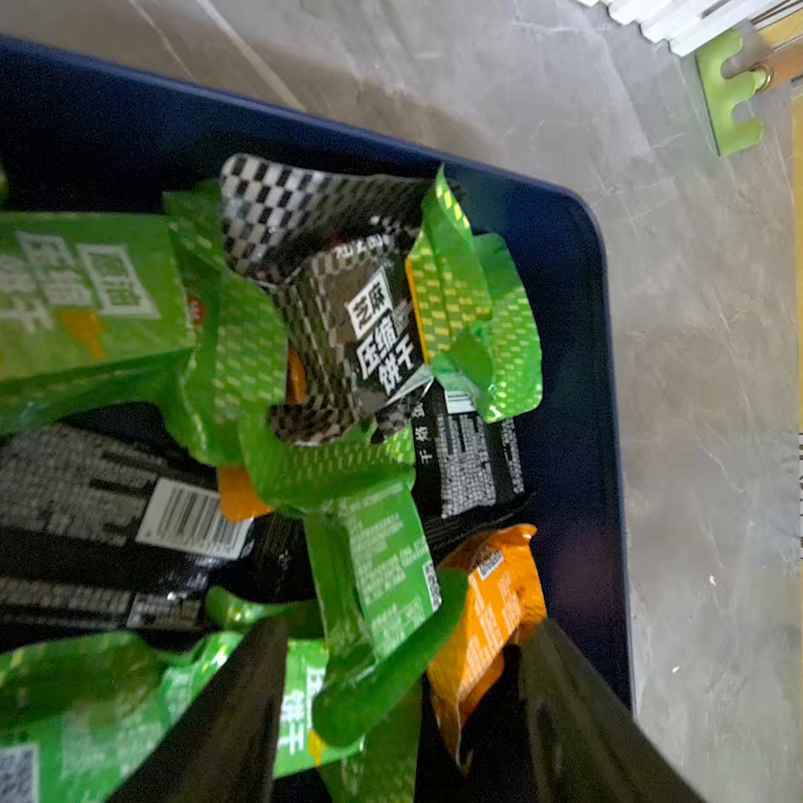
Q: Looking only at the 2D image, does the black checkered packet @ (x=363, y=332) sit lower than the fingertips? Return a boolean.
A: False
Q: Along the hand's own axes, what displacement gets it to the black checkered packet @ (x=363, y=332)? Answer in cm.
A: Left 0.9 cm / up 4.7 cm / forward 5.1 cm
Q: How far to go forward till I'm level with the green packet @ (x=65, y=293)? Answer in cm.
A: 2.6 cm
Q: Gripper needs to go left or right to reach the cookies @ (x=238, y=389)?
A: Left
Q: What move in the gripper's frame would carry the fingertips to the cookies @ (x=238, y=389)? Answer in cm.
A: Left 4.0 cm / up 3.7 cm / forward 3.8 cm
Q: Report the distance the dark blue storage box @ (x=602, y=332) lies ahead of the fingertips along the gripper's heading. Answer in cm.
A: 8.6 cm
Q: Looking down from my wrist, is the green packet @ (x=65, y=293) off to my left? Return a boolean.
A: True
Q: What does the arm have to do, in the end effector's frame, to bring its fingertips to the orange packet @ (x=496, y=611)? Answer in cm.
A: Right 3.8 cm / down 5.9 cm / forward 5.4 cm
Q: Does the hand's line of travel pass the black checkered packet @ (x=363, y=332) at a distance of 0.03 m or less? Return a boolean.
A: False
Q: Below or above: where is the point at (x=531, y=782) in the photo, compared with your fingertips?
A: Below
